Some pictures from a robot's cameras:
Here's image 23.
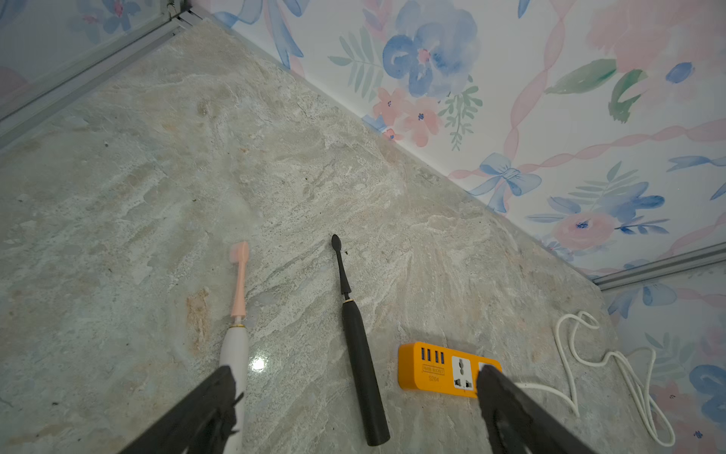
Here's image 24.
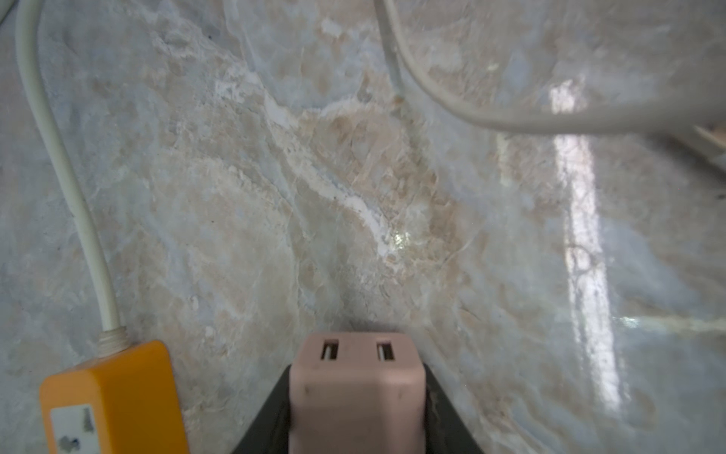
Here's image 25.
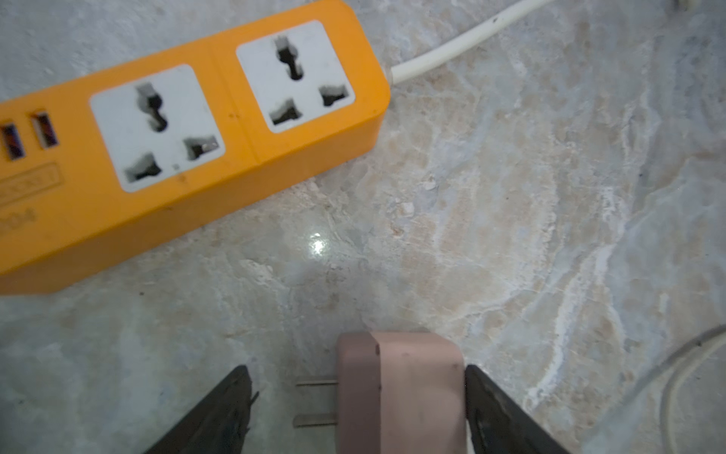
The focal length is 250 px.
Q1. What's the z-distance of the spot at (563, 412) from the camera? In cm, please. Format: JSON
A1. {"result_cm": 12.0}

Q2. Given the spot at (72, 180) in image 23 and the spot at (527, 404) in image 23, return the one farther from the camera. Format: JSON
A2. {"result": "spot at (72, 180) in image 23"}

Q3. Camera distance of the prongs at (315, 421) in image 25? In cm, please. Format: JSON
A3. {"result_cm": 10.5}

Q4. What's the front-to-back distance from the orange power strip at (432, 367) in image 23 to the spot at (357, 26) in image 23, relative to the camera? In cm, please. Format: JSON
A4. {"result_cm": 10.7}

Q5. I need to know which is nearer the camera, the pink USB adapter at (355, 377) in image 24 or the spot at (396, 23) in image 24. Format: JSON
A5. {"result": "pink USB adapter at (355, 377) in image 24"}

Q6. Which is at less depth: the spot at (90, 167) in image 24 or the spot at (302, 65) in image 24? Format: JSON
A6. {"result": "spot at (302, 65) in image 24"}

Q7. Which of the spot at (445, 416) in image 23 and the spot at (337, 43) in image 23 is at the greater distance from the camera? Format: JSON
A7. {"result": "spot at (337, 43) in image 23"}

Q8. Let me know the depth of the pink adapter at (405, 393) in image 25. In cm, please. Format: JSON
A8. {"result_cm": 8.7}

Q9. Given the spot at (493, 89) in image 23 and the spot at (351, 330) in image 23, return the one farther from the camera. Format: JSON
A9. {"result": "spot at (493, 89) in image 23"}

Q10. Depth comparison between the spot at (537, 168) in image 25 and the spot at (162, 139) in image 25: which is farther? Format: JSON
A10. {"result": "spot at (537, 168) in image 25"}

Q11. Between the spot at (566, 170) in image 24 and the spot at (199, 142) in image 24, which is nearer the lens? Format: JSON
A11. {"result": "spot at (566, 170) in image 24"}

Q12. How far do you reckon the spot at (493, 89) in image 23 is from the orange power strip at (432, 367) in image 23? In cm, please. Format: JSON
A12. {"result_cm": 43.8}

